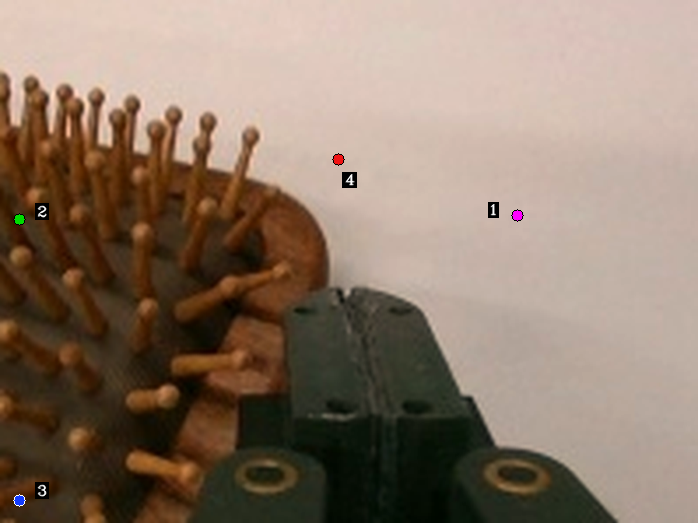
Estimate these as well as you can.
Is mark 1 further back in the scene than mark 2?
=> Yes.
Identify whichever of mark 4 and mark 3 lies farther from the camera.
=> Mark 4.
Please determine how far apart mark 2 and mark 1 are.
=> About 9.3 cm.
